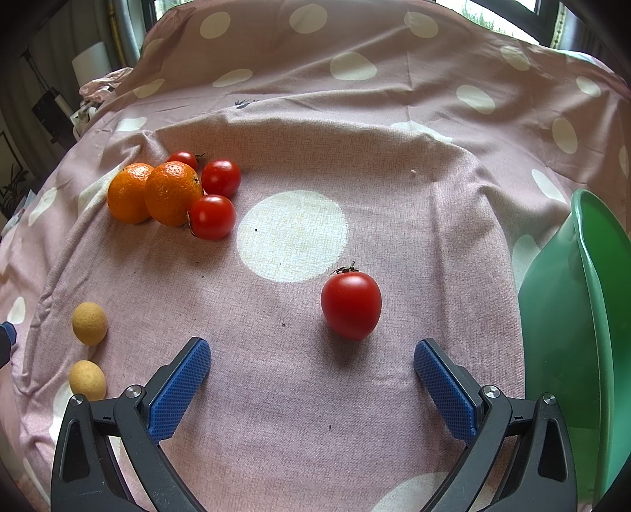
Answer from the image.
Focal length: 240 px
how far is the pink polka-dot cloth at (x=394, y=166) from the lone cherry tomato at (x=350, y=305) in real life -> Taking depth into account, the lone cherry tomato at (x=350, y=305) and the pink polka-dot cloth at (x=394, y=166) are 113 mm apart.
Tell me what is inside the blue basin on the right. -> The basin on the right is green, not blue, and its contents can't be seen from here.
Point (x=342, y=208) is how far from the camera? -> The camera sees point (x=342, y=208) at a depth of 152 mm.
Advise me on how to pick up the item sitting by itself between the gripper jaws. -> Grip its sides gently to avoid squashing it
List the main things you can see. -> Tomatoes, oranges, two tan round objects, a green basin, a dotted cloth and gripper jaws
